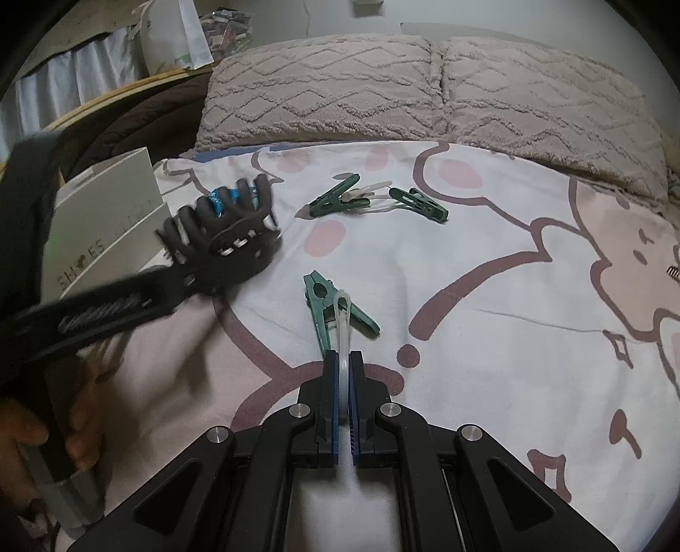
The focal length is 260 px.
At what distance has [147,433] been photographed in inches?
3.65

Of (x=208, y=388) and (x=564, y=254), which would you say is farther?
(x=564, y=254)

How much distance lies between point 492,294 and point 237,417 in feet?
0.48

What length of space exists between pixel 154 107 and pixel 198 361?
2.393 ft

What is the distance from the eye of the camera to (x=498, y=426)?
0.08 meters

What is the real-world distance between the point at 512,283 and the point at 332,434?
0.444 ft

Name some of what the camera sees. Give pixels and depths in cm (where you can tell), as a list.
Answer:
- dark green clothes peg [327,310]: 13.6 cm
- white box [111,212]
- brown clip [230,231]: 13.9 cm

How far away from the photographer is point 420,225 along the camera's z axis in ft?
0.63

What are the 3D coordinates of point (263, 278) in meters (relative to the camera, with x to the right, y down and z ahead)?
(-0.052, -0.009, 0.168)

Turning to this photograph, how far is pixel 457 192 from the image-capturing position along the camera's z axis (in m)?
0.21

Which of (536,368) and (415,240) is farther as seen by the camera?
(415,240)

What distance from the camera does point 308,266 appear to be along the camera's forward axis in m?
0.17

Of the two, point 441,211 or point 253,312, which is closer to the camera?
point 253,312

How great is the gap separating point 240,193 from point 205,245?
0.05 meters

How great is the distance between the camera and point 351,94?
44.2cm

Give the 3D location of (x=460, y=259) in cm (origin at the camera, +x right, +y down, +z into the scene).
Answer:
(7.8, -2.2, 15.9)

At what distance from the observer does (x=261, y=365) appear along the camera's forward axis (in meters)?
0.12

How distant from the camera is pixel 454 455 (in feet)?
0.20
